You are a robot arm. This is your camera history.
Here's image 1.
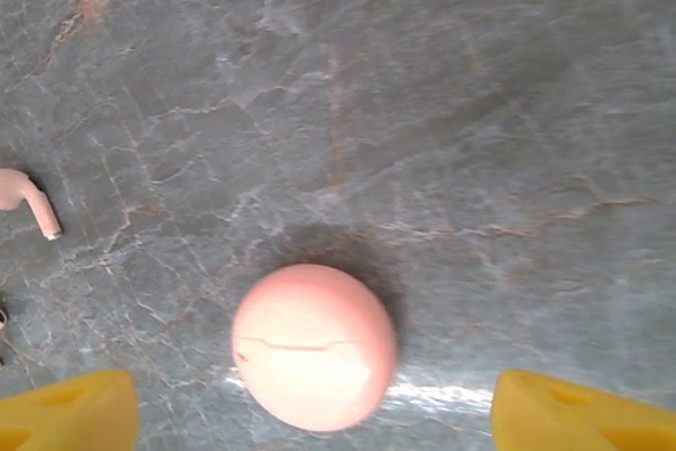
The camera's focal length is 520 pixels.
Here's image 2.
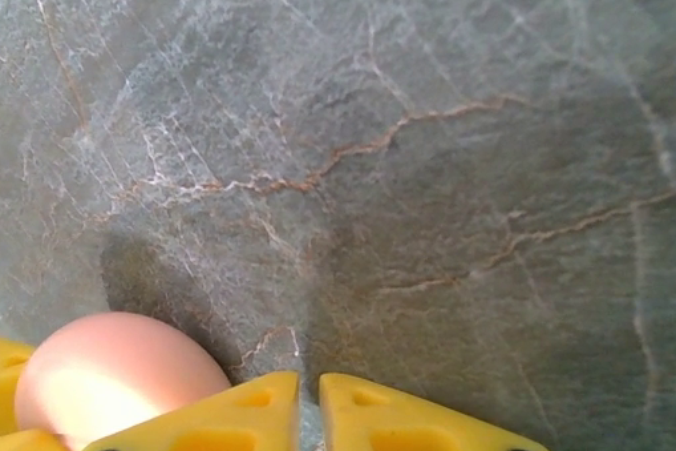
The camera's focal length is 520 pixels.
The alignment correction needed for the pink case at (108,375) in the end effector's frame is 4cm left and 0cm up.
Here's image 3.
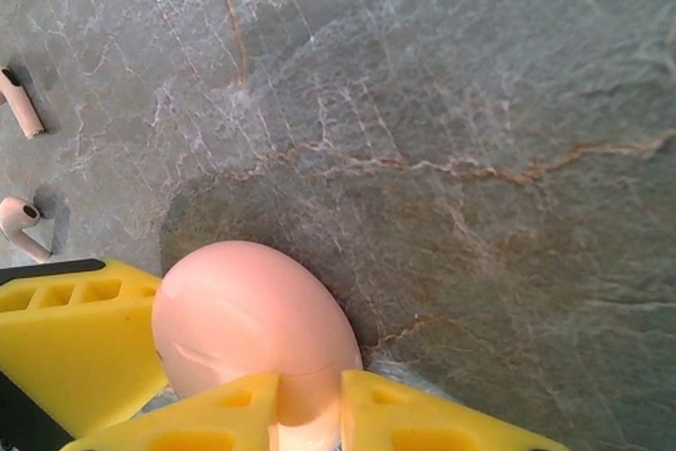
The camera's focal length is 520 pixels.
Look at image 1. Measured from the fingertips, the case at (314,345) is 5cm away.
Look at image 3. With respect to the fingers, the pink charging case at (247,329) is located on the left.
